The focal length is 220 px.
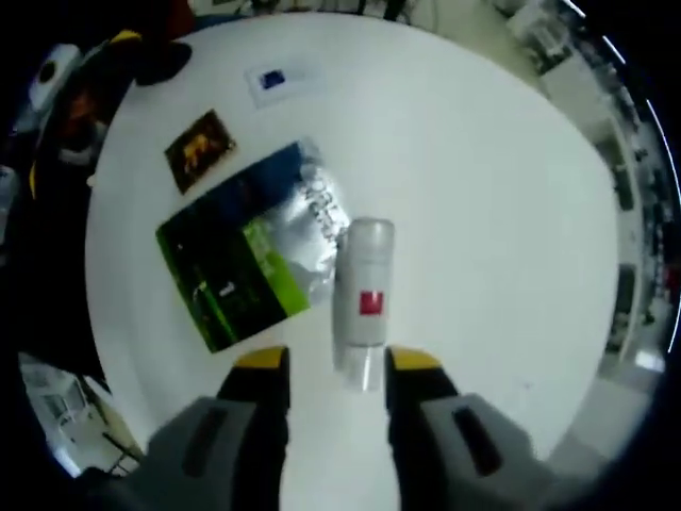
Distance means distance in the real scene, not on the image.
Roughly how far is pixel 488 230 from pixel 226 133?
25.2cm

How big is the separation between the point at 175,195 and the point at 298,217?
117 mm

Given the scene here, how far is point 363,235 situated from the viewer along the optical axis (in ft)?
0.44

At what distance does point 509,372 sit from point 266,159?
1.118ft

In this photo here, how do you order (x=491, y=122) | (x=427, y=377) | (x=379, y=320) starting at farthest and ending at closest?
(x=491, y=122)
(x=379, y=320)
(x=427, y=377)

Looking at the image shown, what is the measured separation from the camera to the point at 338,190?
6.38 inches

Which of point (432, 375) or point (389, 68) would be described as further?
point (389, 68)

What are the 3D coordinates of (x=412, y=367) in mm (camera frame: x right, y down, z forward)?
(34, 53, 88)

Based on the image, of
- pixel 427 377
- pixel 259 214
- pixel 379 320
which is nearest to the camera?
pixel 427 377

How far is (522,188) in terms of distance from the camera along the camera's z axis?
0.588 ft

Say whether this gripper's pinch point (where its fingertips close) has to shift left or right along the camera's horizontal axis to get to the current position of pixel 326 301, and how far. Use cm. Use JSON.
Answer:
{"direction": "left", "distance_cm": 2.0}

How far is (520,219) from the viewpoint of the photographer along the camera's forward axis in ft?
0.58

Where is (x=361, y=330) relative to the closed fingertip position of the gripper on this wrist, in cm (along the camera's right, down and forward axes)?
(0.3, -0.6, 0.7)

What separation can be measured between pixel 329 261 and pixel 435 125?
0.16m

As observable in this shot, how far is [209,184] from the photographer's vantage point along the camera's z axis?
0.15 m

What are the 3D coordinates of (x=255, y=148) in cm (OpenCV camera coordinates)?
(-6.6, -8.4, 15.8)

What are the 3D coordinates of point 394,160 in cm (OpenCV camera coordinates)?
(4.5, -7.5, 16.6)

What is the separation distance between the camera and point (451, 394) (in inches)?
2.57

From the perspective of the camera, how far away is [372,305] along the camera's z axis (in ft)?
0.44

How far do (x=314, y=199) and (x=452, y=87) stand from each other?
205 mm

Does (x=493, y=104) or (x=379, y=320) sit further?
(x=493, y=104)

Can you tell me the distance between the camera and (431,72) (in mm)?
171

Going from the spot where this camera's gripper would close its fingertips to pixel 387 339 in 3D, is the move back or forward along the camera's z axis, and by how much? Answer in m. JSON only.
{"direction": "forward", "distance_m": 0.039}

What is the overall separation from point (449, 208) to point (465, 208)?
0.02 meters

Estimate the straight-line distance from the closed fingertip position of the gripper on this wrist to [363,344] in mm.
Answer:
10

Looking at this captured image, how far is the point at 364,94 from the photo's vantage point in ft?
0.54

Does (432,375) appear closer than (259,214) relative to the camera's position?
Yes
